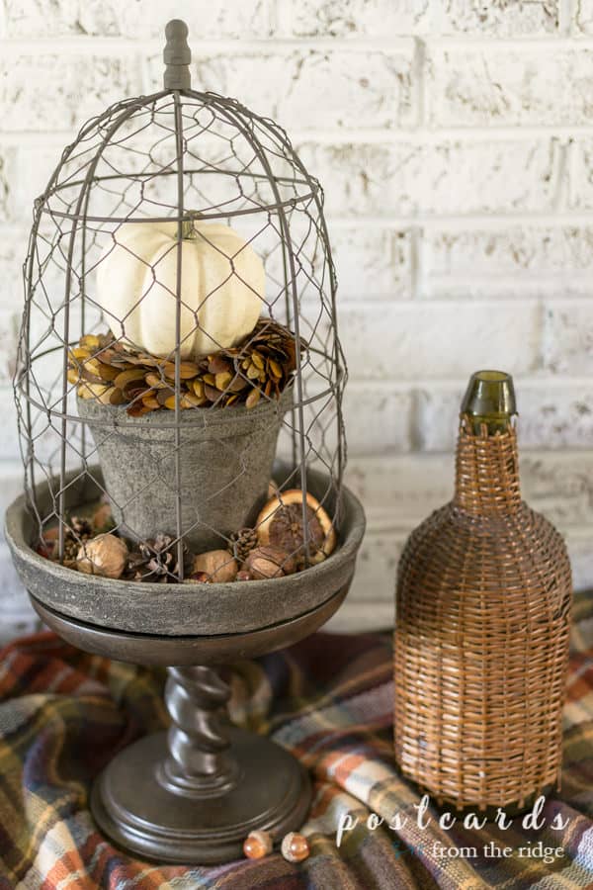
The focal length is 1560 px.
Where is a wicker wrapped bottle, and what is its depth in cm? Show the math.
Pixel: (483, 626)
Edges: (477, 807), (489, 371)
Apparent size = sqrt((489 - 477)^2 + (807 - 371)^2) = 436 px
Actual size ≈ 31.5 cm
Depth = focal length * actual size / apparent size = 1560 * 31.5 / 436 = 112.7 cm
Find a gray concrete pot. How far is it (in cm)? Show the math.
Pixel: (203, 467)
Edges: (102, 469), (272, 463)
Apparent size = sqrt((272 - 102)^2 + (469 - 463)^2) = 170 px
Actual size ≈ 11.5 cm
Depth = focal length * actual size / apparent size = 1560 * 11.5 / 170 = 105.5 cm
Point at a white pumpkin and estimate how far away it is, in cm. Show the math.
Pixel: (202, 287)
Edges: (97, 281), (263, 293)
Apparent size = sqrt((263 - 97)^2 + (293 - 281)^2) = 166 px
Actual size ≈ 11.0 cm
Depth = focal length * actual size / apparent size = 1560 * 11.0 / 166 = 103.4 cm
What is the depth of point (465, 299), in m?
1.273
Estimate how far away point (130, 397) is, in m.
1.034
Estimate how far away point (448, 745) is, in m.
1.145
